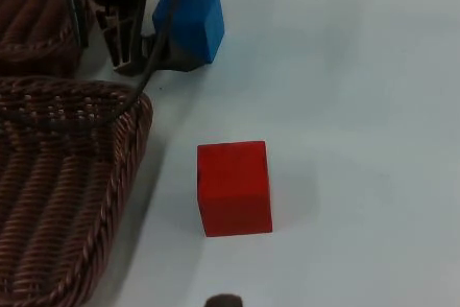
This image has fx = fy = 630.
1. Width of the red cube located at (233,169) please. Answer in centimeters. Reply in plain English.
The red cube located at (233,169) has a width of 4.8 cm.
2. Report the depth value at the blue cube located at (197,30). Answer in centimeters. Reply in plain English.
The distance between the lens and the blue cube located at (197,30) is 56.1 cm.
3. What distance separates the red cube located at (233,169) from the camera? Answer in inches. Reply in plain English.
The red cube located at (233,169) lies at roughly 17.5 in from the camera.
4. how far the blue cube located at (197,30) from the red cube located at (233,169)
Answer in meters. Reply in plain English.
The distance of the blue cube located at (197,30) from the red cube located at (233,169) is about 0.173 m.
